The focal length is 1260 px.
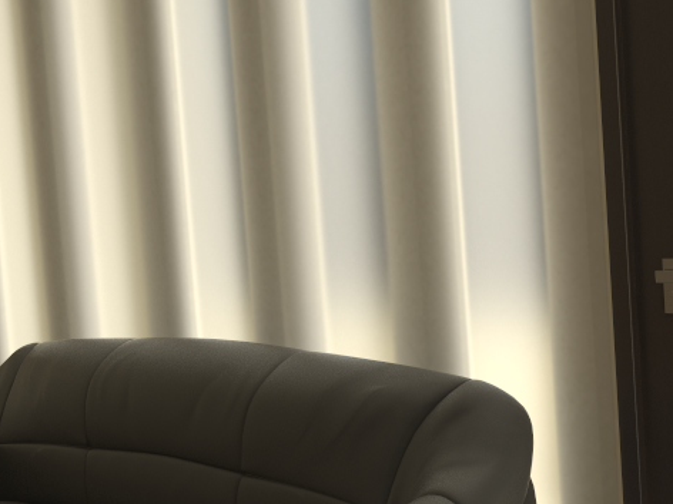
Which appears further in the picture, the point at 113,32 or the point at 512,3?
the point at 113,32

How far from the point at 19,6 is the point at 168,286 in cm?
122

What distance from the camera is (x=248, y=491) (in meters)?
3.31

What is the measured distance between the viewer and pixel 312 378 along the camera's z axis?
129 inches

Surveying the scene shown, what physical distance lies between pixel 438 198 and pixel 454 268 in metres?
0.19

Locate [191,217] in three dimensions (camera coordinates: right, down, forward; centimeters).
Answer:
(-46, -11, 404)

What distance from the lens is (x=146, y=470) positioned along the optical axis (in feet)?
11.8

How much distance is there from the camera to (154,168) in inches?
163

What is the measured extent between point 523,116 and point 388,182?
486mm

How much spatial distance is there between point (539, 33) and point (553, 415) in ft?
3.12

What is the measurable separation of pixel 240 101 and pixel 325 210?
465mm

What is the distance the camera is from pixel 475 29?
3.20 metres

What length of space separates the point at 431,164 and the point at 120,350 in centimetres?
118

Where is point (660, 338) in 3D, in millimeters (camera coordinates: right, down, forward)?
(772, 206, 2972)

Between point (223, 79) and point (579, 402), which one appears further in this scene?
point (223, 79)

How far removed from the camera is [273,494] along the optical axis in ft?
10.7

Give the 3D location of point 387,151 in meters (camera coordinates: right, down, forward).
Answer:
(0.14, -0.27, 3.45)

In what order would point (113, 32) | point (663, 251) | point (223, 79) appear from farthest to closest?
point (113, 32) → point (223, 79) → point (663, 251)

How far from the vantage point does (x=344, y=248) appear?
3598 millimetres

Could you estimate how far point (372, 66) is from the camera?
3.45 metres

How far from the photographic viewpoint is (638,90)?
9.65 feet

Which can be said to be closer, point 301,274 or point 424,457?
point 424,457

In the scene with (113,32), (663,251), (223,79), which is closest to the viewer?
(663,251)
